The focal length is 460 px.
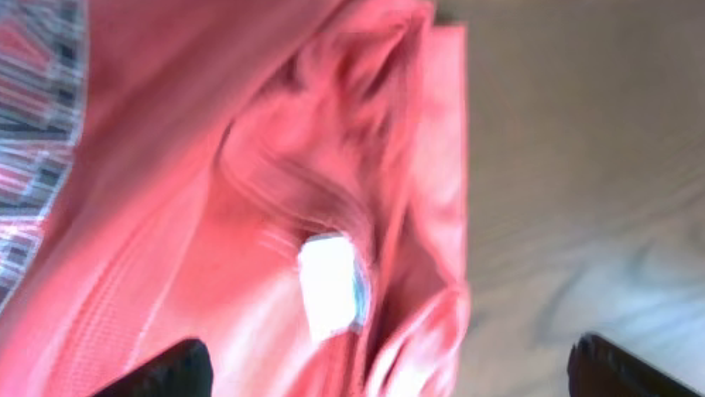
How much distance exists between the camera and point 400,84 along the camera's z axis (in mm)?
228

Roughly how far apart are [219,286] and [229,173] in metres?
0.05

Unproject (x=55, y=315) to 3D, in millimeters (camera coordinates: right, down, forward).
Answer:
(-119, 47, 194)

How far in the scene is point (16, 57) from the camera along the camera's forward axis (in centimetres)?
18.4

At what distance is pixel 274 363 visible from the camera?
230mm

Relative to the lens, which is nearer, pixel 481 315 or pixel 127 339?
pixel 127 339

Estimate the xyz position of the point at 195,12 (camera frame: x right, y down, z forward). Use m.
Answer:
(-0.066, -0.079, 0.200)

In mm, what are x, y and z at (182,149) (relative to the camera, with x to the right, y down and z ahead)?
(-71, -21, 199)

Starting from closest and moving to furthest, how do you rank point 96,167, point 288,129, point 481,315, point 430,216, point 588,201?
point 96,167, point 288,129, point 430,216, point 481,315, point 588,201

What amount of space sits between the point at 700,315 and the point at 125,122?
44.1 centimetres

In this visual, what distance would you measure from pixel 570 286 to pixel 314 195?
0.19m

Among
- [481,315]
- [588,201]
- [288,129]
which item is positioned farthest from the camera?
[588,201]

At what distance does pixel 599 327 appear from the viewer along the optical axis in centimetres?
31.7

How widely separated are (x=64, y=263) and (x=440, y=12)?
0.692 ft

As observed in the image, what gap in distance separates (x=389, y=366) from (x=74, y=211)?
0.16 m

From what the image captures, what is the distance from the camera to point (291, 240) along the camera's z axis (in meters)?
0.22

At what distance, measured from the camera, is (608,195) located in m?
0.30

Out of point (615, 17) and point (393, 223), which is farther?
point (615, 17)

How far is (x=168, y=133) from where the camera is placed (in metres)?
0.20

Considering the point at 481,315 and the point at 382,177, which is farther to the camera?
the point at 481,315

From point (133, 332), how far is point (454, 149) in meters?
0.18

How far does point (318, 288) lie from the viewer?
0.23 metres

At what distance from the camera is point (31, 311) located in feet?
0.63
